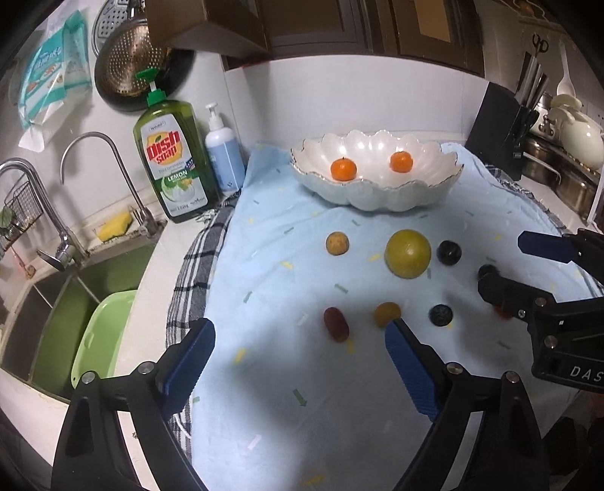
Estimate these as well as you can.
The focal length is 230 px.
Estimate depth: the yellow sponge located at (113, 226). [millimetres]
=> 422
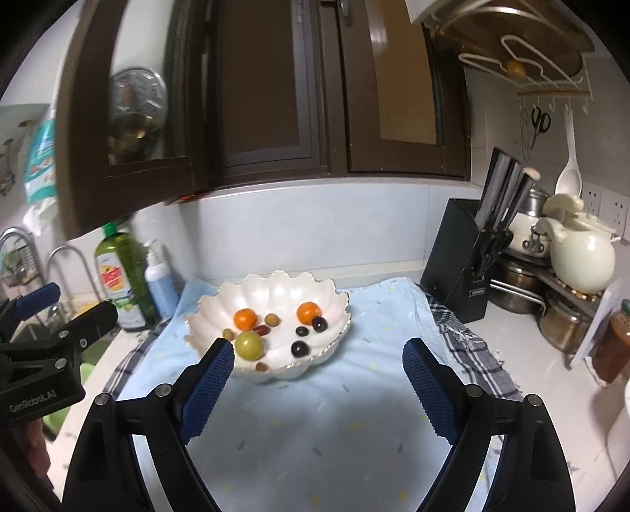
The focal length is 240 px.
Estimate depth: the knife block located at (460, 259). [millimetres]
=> 385
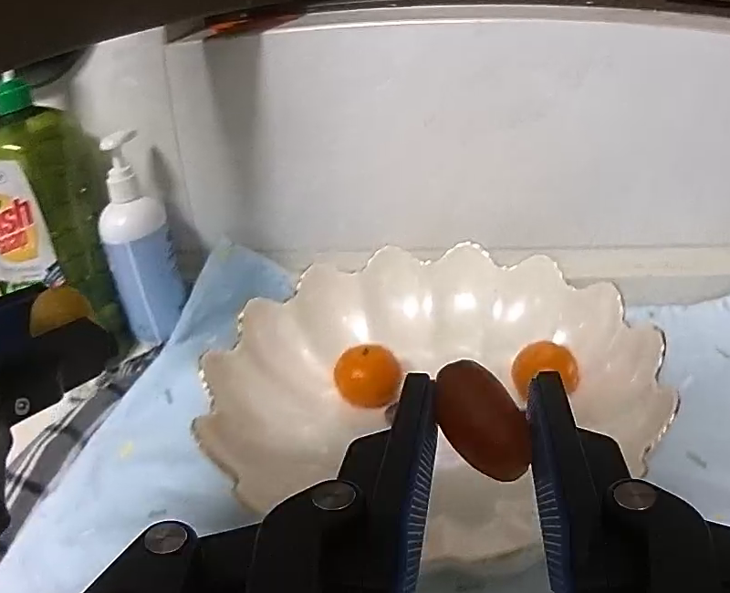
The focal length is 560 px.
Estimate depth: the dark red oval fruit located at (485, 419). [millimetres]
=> 115
